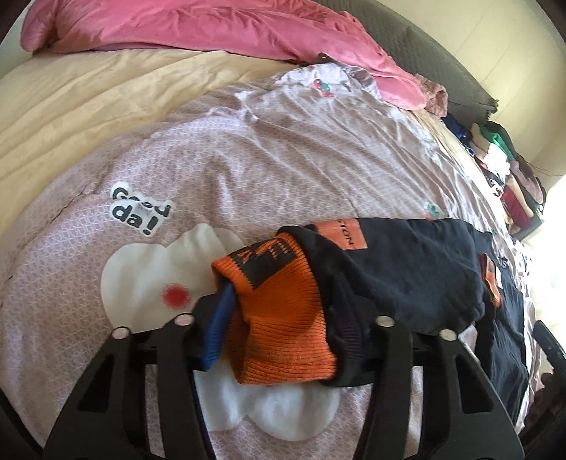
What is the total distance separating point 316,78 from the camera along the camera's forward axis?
1.207ft

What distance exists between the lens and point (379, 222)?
0.623 ft

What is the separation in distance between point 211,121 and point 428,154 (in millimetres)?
405

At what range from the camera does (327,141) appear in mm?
231

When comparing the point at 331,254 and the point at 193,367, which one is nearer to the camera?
the point at 193,367

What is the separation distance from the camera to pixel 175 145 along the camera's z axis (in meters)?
0.15

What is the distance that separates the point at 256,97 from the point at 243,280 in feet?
0.75

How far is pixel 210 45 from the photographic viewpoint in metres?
0.33

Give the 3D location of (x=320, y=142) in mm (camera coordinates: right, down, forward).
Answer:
(40, -92, 220)

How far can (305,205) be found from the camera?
171 millimetres

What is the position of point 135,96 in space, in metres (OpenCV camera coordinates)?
(-0.167, -0.150, 0.177)

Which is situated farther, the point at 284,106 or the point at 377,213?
the point at 284,106

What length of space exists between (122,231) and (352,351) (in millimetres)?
133

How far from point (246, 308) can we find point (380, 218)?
148mm

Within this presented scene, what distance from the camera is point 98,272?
0.285ft

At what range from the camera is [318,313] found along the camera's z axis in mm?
106

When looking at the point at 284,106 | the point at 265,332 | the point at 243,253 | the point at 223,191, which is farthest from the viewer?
the point at 284,106

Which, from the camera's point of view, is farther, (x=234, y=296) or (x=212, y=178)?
(x=212, y=178)

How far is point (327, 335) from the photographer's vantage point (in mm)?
100

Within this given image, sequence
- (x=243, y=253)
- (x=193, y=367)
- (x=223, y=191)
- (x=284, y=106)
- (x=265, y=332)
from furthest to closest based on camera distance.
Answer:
(x=284, y=106), (x=223, y=191), (x=243, y=253), (x=265, y=332), (x=193, y=367)

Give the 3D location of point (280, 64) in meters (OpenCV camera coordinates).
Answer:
(-0.007, -0.373, 0.406)

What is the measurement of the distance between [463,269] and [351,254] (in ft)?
0.58

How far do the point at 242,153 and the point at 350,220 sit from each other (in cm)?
10.5
